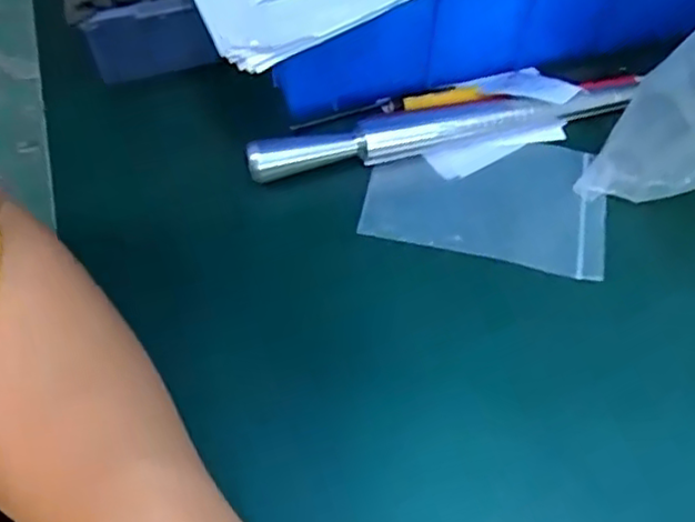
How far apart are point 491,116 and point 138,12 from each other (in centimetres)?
19.8

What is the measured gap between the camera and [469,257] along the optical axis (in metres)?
0.36

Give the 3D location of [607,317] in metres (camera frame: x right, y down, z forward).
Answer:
(0.128, 0.028, 0.351)

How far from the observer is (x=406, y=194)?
38.8 centimetres

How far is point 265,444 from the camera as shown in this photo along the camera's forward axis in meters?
0.38

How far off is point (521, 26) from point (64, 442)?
0.30 metres

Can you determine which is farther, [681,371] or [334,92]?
[334,92]

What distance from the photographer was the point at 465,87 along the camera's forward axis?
407 mm

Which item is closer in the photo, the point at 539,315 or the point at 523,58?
the point at 539,315

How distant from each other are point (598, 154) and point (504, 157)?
0.05 metres

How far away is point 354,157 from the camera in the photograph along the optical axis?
1.262 ft

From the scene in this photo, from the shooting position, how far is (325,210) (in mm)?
389

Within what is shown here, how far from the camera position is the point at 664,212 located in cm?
36.2

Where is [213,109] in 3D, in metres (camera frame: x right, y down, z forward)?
(-0.082, -0.093, 0.439)

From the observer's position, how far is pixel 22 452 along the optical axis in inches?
10.45

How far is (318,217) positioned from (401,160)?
55 millimetres

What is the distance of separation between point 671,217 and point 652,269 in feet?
0.09

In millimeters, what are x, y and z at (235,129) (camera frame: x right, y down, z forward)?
(-69, -81, 442)

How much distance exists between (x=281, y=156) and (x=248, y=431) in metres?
0.15

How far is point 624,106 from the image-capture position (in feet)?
1.29

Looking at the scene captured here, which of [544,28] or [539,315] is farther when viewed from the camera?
[544,28]
